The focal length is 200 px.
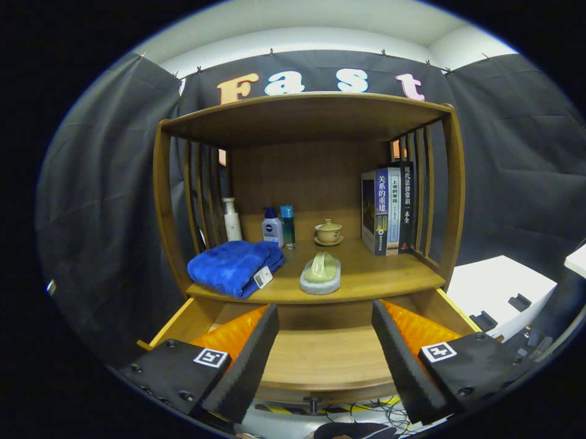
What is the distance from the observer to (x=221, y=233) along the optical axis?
24.04 inches

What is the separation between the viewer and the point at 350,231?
68.5cm

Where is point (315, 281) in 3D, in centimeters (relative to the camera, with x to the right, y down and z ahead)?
(3.8, 13.0, 34.8)

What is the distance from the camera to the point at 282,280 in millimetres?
422

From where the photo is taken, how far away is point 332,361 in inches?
11.14

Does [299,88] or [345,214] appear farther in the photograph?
[299,88]

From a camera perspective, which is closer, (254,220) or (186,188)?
(186,188)

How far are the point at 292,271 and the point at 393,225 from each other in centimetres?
28.9

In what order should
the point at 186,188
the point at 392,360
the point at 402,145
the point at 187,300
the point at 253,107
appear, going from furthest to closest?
the point at 402,145
the point at 186,188
the point at 187,300
the point at 253,107
the point at 392,360

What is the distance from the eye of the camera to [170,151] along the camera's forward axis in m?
1.03

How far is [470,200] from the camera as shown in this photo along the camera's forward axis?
898 millimetres

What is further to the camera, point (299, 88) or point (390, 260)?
point (299, 88)

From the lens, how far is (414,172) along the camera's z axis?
44.6 cm

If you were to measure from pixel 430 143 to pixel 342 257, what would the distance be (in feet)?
1.35

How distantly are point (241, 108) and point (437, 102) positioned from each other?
4.832 feet

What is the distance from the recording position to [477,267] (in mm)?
513

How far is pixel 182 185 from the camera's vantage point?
1158 mm

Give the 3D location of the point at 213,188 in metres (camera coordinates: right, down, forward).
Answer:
(-0.242, -0.109, 0.563)

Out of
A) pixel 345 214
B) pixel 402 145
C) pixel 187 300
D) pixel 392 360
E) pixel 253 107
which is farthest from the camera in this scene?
pixel 345 214

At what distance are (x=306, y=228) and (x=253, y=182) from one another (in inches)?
10.48

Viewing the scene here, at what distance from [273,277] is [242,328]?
1.126 feet

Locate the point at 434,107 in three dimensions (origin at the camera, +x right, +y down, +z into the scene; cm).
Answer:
(26.2, -26.2, 25.4)

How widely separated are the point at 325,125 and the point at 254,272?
42.8 cm
